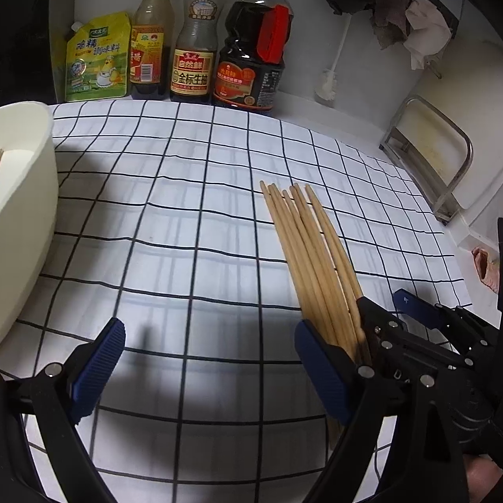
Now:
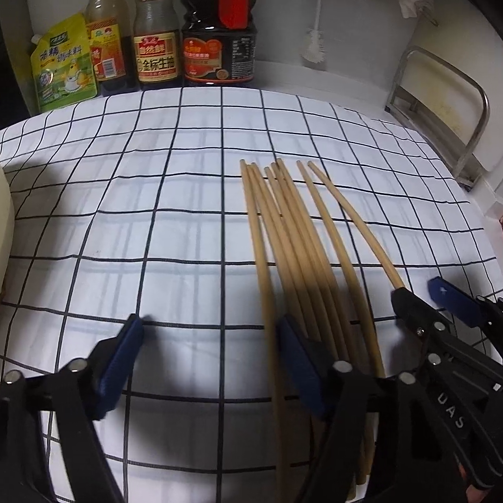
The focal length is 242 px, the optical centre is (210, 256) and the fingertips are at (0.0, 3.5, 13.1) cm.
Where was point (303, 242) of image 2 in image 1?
[315, 251]
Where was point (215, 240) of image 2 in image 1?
[250, 240]
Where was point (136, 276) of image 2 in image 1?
[188, 261]
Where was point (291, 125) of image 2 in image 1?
[304, 155]
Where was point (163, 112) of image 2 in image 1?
[197, 126]
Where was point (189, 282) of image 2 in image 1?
[233, 270]
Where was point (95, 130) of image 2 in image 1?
[132, 129]
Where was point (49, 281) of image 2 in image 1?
[101, 258]
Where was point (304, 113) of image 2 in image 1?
[314, 146]
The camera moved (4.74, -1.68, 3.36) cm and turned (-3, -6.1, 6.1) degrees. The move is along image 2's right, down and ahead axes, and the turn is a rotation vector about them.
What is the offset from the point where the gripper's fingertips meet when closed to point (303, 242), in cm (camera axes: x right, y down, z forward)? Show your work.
In image 1: (315, 251)
Lens distortion: too large to triangulate
Depth by eye ≈ 14.9 cm
Right of the camera ≈ 6.0 cm
Down from the camera ≈ -0.9 cm
From the fingertips = (right, down, depth) − fingertips = (6.0, -0.9, 14.9) − (0.0, 3.5, 13.1) = (6.0, -4.4, 1.8) cm
Would the fingertips close on that exact spot? no
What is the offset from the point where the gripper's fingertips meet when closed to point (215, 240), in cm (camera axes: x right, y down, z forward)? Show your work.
In image 1: (250, 240)
Lens distortion: small
Without the rotation = (250, 240) rotated by (3, 6.1, -6.1) degrees = (275, 221)
Shift in x = 275 − 215 = 60 px
Pixels from centre = 275 − 210 = 65 px
Depth = (focal length × move right − pixels from centre × move ahead) / shift = (242 × 4.74 − 65 × 3.36) / 60 = (1147.08 − 218.4) / 60 = 928.68 / 60 = 15.5 cm
Right of the camera = (x − centre x) × depth / focal length = (215 − 210) × 15.5 / 242 = 0.3 cm
Down from the camera = (y − centre y) × depth / focal length = (240 − 256) × 15.5 / 242 = -1.0 cm
From the fingertips = (right, down, depth) − fingertips = (0.3, -1.0, 15.5) − (0.0, 3.5, 13.1) = (0.3, -4.5, 2.4) cm
Would the fingertips close on that exact spot? no
